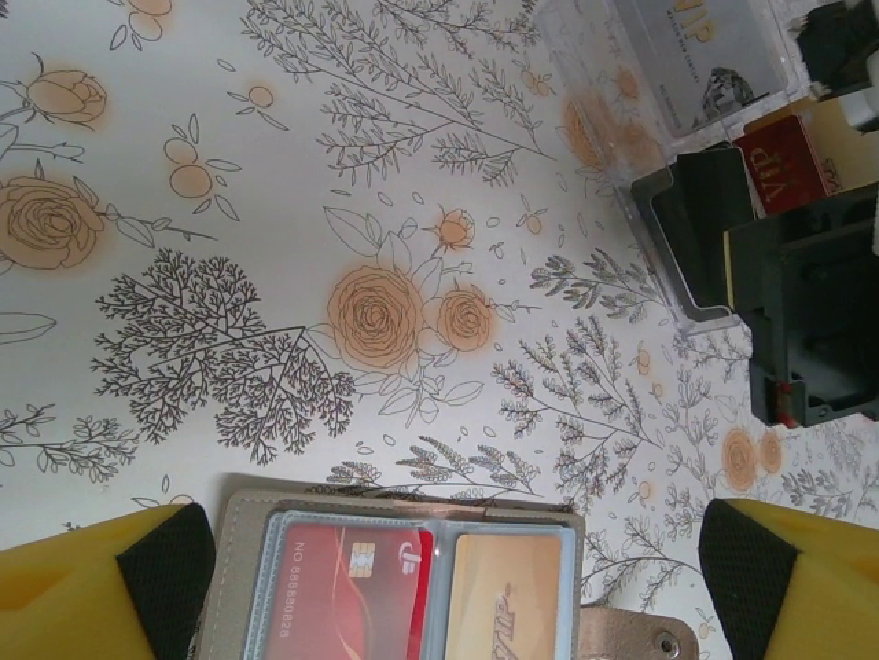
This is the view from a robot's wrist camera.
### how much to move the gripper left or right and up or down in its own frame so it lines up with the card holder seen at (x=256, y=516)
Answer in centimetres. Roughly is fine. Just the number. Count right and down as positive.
-6, +5

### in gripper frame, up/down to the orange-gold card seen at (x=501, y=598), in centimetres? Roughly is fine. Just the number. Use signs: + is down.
+11

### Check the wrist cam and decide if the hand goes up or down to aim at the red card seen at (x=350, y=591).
down

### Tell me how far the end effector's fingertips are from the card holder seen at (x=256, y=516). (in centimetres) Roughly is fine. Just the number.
10

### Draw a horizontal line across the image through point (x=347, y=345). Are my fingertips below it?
yes

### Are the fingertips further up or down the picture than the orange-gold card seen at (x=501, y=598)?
up

